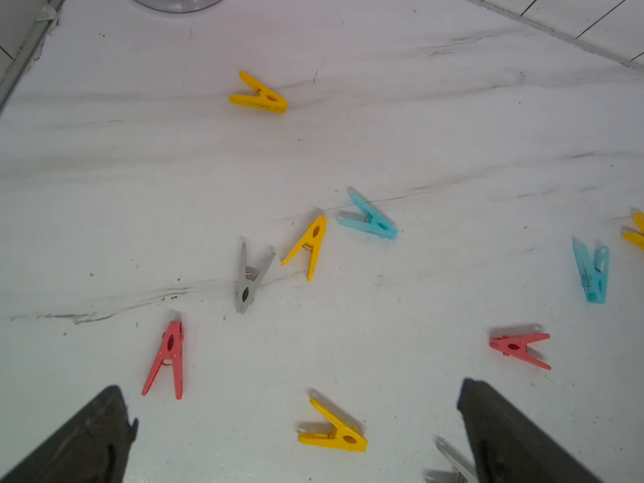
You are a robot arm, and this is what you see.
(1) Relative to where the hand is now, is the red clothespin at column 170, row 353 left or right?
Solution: left
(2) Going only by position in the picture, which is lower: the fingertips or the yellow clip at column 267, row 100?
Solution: the fingertips
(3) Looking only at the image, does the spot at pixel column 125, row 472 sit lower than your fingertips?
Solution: yes
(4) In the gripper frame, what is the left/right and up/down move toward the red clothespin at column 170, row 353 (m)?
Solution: 0.091 meters left, 0.137 meters down
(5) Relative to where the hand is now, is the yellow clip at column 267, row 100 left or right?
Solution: left
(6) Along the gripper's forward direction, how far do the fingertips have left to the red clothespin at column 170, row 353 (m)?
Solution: about 0.132 meters
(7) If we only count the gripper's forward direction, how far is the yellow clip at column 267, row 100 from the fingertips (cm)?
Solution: about 27.8 centimeters
